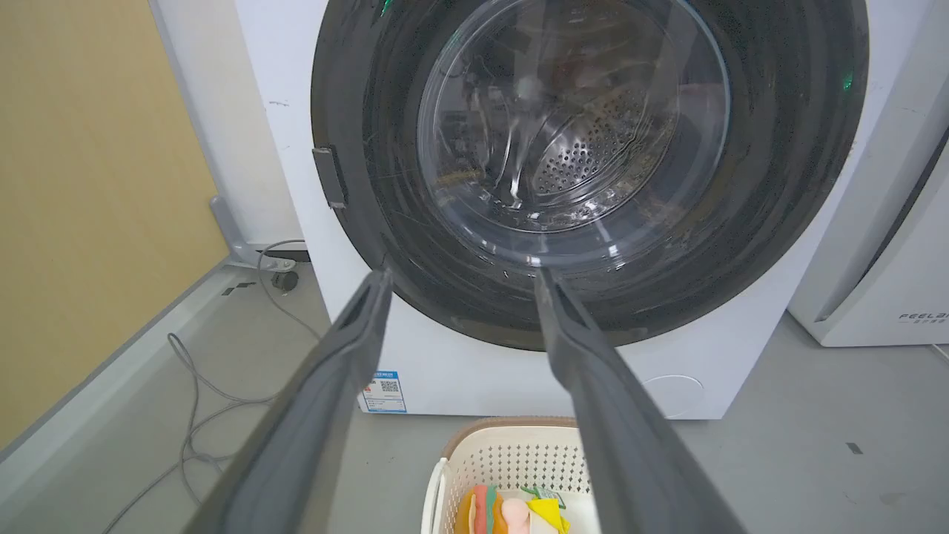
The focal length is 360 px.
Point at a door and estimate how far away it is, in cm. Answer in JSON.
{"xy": [778, 185], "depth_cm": 33.1}
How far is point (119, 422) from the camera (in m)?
0.675
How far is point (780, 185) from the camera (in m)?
0.330
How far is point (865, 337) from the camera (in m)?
0.682
